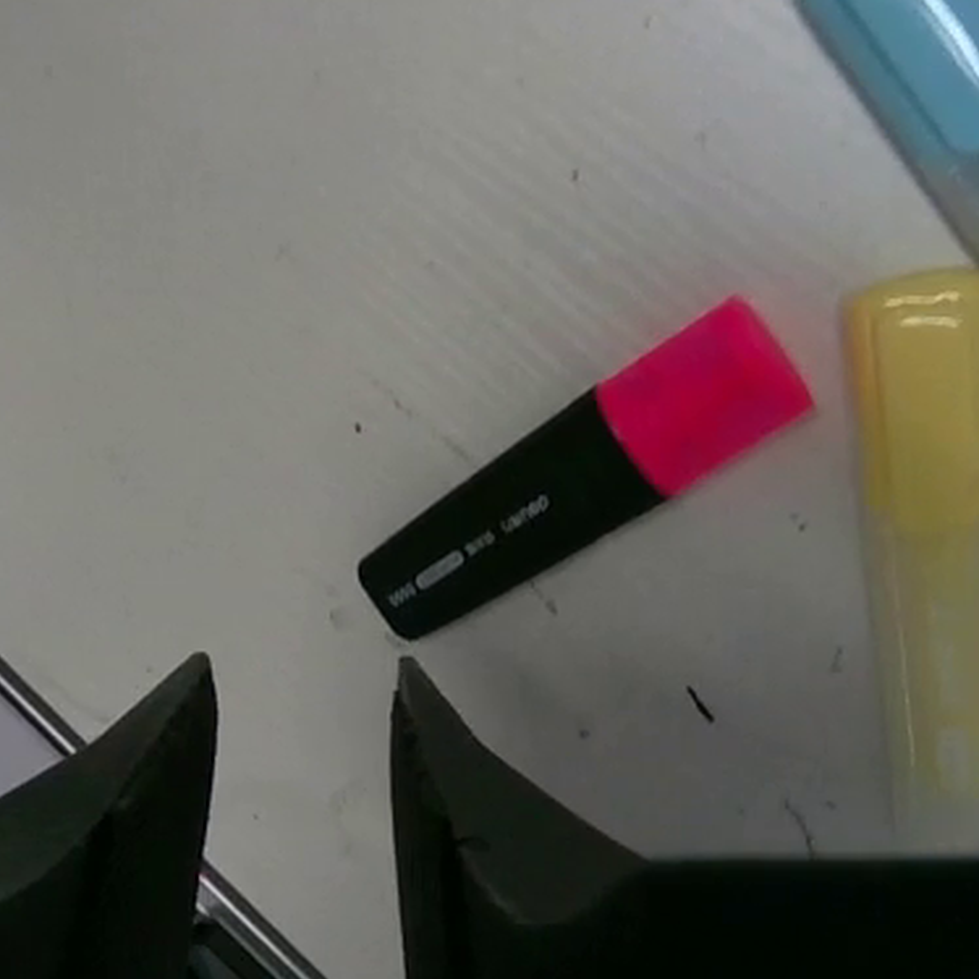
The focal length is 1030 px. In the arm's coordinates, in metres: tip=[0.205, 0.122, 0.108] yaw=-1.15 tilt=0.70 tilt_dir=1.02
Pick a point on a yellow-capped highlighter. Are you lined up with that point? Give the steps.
Yellow-capped highlighter: pixel (925, 352)
Going straight down, the gripper lands at: (491, 526)
Error right in the image ≈ 0.078 m
Error up in the image ≈ 0.043 m
Image right, in the arm's axes = (cos(yaw), sin(yaw)) = (cos(-1.15), sin(-1.15)) = (0.408, -0.913)
Image up, in the arm's axes = (-sin(yaw), cos(yaw)) = (0.913, 0.408)
Move = error right × image right + error up × image up = 0.078 × (0.408, -0.913) + 0.043 × (0.913, 0.408) = (0.071, -0.054) m
Goal = tip + move = (0.205, 0.122) + (0.071, -0.054) = (0.276, 0.068) m
Distance to move = √(0.071² + (-0.054)²) = 0.089 m
Lined up (within 0.02 m)? 0.089 ≥ 0.02, so no
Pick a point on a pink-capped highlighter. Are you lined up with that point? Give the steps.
Pink-capped highlighter: pixel (715, 388)
Going straight down, the gripper lands at: (491, 526)
Error right in the image ≈ 0.044 m
Error up in the image ≈ 0.034 m
Image right, in the arm's axes = (cos(yaw), sin(yaw)) = (cos(-1.15), sin(-1.15)) = (0.408, -0.913)
Image up, in the arm's axes = (-sin(yaw), cos(yaw)) = (0.913, 0.408)
Move = error right × image right + error up × image up = 0.044 × (0.408, -0.913) + 0.034 × (0.913, 0.408) = (0.049, -0.026) m
Goal = tip + move = (0.205, 0.122) + (0.049, -0.026) = (0.254, 0.096) m
Distance to move = √(0.049² + (-0.026)²) = 0.055 m
Lined up (within 0.02 m)? 0.055 ≥ 0.02, so no
